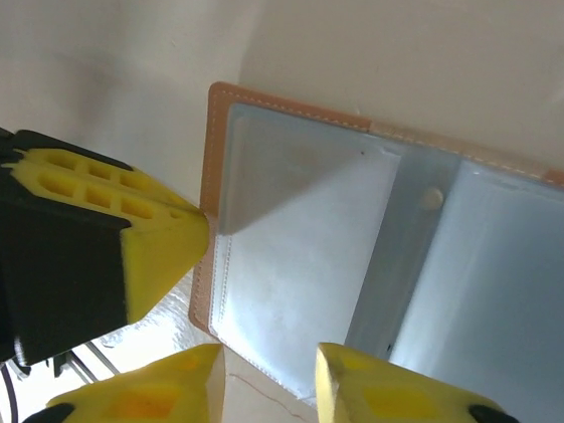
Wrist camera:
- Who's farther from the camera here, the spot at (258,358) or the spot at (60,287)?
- the spot at (258,358)
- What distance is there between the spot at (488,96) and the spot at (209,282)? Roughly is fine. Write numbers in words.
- twelve centimetres
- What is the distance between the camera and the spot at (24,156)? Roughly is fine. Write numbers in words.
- twelve centimetres
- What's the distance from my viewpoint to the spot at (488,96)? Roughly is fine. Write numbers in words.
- nine centimetres
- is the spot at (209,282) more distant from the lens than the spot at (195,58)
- yes
